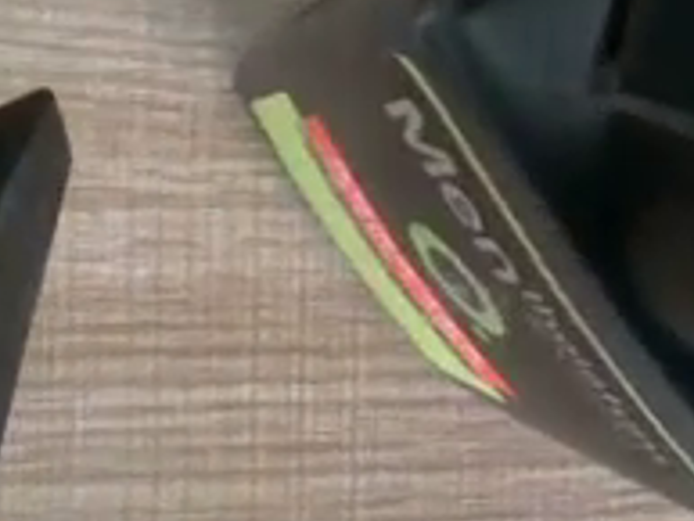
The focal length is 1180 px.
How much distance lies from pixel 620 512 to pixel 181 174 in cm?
9.4

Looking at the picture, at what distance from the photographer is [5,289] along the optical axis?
10.6 centimetres

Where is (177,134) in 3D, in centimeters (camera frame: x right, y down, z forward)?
(-2.5, -2.0, 17.9)

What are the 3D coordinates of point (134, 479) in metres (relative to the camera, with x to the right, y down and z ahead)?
(-0.031, 0.032, 0.182)

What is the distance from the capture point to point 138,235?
179mm

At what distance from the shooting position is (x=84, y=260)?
0.582 feet

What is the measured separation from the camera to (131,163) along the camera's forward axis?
178mm

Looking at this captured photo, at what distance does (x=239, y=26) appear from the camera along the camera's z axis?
0.592 feet

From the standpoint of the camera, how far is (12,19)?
173 mm

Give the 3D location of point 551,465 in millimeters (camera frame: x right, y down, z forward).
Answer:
(35, 34, 198)

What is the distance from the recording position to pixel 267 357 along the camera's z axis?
18.5 centimetres

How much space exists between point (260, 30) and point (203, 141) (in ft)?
0.064

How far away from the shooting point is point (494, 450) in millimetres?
195

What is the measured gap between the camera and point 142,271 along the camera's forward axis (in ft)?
0.589
